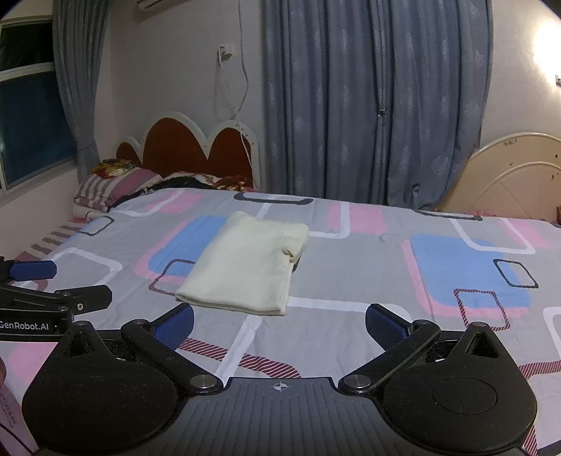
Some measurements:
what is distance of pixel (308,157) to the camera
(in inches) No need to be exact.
approximately 61 inches

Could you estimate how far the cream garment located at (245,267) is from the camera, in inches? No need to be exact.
approximately 19 inches

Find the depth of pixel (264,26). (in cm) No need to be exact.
approximately 127 centimetres

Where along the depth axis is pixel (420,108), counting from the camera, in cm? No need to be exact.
approximately 121 centimetres

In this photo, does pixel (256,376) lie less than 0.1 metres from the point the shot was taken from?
no

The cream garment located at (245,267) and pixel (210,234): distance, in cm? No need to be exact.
approximately 20 centimetres

